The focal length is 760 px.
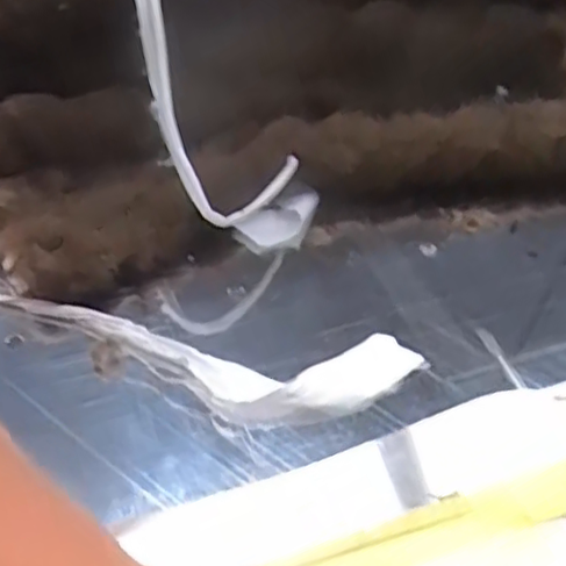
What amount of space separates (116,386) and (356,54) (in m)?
0.234

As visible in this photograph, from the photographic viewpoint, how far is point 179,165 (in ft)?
1.243

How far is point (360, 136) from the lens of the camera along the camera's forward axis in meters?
0.452

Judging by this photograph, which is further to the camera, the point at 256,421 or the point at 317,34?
the point at 317,34

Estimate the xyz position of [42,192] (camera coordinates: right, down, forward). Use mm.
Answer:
(-131, -49, 409)

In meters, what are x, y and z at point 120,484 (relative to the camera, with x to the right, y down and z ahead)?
(-0.074, 0.091, 0.334)

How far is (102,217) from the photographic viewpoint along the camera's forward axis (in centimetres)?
40.0

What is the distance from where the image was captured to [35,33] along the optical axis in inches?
15.97

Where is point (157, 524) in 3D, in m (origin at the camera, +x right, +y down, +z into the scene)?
(-0.055, 0.107, 0.326)

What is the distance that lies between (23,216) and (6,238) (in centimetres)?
1.5

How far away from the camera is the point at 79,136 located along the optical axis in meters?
0.425

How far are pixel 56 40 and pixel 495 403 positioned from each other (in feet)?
0.987

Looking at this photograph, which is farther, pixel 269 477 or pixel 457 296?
pixel 457 296

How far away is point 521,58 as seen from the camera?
0.509m

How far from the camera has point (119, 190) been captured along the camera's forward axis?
41.4 cm

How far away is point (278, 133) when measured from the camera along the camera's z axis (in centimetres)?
45.5

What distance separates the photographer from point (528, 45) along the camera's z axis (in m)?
0.507

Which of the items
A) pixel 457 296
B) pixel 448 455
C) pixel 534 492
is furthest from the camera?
pixel 457 296

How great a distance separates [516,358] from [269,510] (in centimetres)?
15.4

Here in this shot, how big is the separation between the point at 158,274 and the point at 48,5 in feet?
0.500

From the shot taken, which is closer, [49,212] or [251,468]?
[251,468]

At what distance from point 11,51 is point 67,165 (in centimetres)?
6.5

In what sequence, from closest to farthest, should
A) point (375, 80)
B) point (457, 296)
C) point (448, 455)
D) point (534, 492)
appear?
1. point (534, 492)
2. point (448, 455)
3. point (457, 296)
4. point (375, 80)
